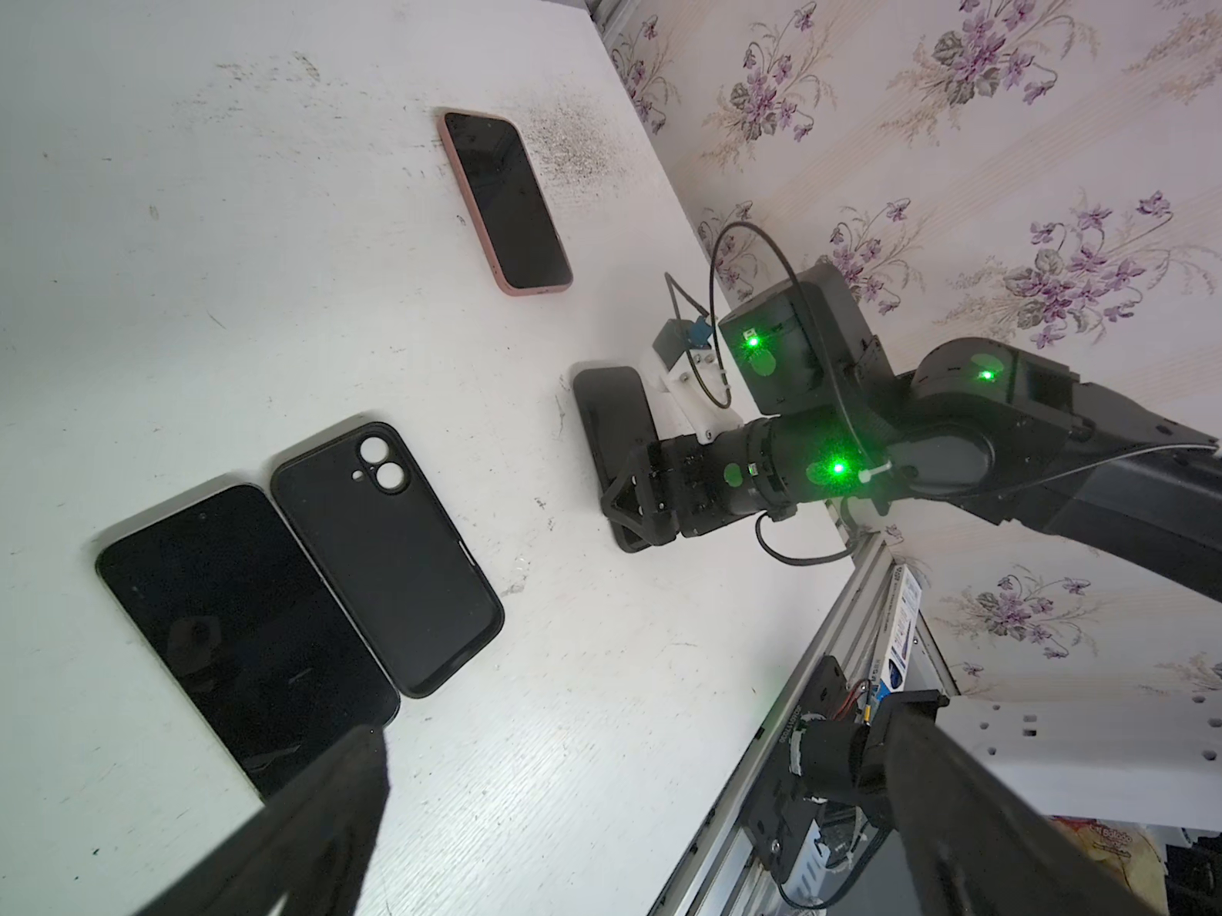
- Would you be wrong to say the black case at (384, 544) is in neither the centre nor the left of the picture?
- yes
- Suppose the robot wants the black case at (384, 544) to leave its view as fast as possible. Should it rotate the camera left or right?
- right
